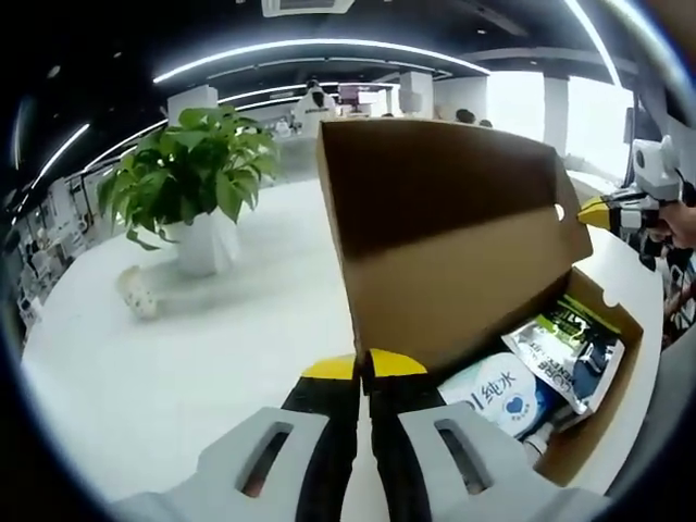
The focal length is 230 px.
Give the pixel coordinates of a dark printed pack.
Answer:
(566,346)

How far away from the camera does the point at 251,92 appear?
15.134ft

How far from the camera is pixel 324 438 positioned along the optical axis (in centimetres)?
5.0

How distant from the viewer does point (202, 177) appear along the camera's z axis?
0.274 m

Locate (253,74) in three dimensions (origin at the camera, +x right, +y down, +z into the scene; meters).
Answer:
(-2.397, -4.117, 3.732)

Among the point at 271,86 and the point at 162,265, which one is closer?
the point at 162,265

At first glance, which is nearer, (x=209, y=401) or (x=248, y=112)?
(x=209, y=401)

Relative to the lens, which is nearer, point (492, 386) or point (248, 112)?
point (492, 386)

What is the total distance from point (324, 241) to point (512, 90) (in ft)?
18.996

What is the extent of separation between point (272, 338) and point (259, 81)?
250.35 inches

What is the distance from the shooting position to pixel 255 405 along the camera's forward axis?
18.8 centimetres

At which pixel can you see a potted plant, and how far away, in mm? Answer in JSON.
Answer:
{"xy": [196, 179], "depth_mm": 268}

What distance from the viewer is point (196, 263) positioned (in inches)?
14.23

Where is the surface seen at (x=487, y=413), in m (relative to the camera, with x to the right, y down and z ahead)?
(0.094, 0.117, 0.117)

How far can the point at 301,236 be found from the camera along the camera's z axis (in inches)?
19.58

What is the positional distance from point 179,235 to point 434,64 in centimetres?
641.7

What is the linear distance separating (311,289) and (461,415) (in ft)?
1.018

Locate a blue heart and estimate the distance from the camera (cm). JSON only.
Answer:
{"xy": [514, 405], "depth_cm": 11.5}

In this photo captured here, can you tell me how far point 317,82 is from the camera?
2.242m

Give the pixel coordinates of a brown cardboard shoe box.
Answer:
(618, 394)

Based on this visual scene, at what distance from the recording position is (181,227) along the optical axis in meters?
0.301
